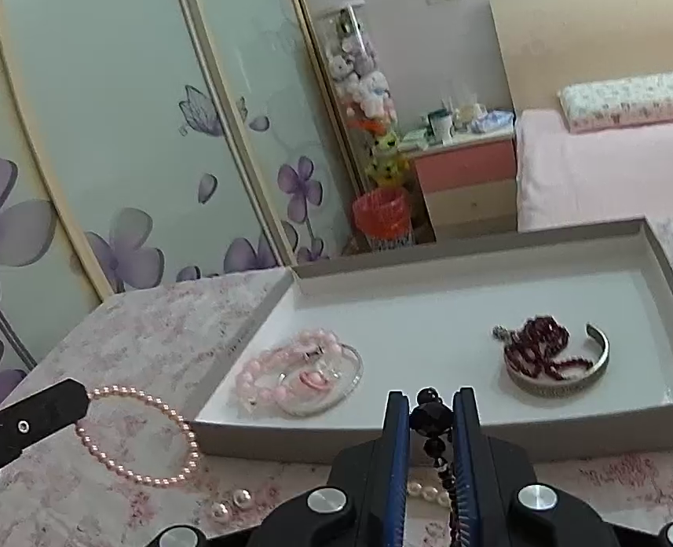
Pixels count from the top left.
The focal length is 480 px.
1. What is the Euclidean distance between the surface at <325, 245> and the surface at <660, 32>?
Roughly 1.85m.
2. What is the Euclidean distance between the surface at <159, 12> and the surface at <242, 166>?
Roughly 0.66m.
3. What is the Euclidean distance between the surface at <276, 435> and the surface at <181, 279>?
Roughly 1.25m.
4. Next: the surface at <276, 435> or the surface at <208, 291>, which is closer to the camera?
The surface at <276, 435>.
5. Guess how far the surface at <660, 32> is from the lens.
Roughly 1.62m.
